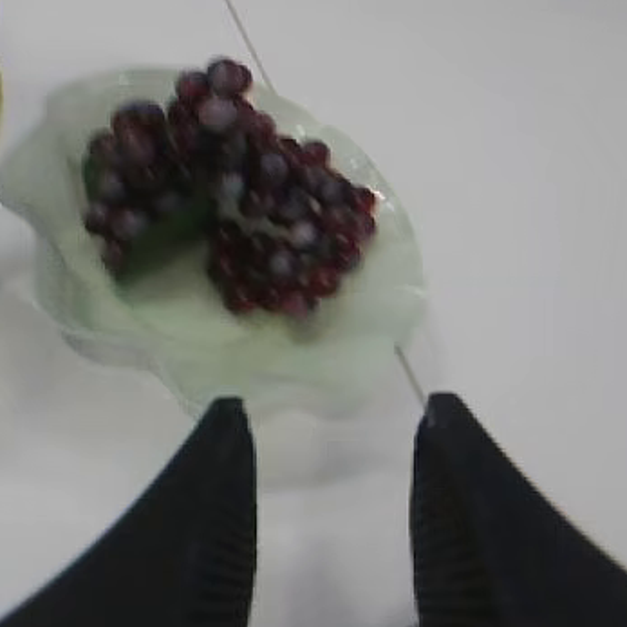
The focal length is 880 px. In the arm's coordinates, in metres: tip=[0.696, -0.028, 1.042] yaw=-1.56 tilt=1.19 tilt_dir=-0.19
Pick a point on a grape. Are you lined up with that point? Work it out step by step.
Grape: pixel (228, 197)
Spot straight below the gripper: below the image
Offset right in the image ≈ 0.057 m
Offset up in the image ≈ 0.247 m
Image right, in the arm's axes = (cos(yaw), sin(yaw)) = (cos(-1.56), sin(-1.56)) = (0.011, -1.000)
Image up, in the arm's axes = (-sin(yaw), cos(yaw)) = (1.000, 0.011)
Move = offset right × image right + offset up × image up = 0.057 × (0.011, -1.000) + 0.247 × (1.000, 0.011) = (0.248, -0.054) m
Goal = tip + move = (0.696, -0.028) + (0.248, -0.054) = (0.944, -0.082) m
Length of the move = √(0.248² + (-0.054)²) = 0.254 m
Lined up (within 0.02 m)? 0.254 ≥ 0.02, so no
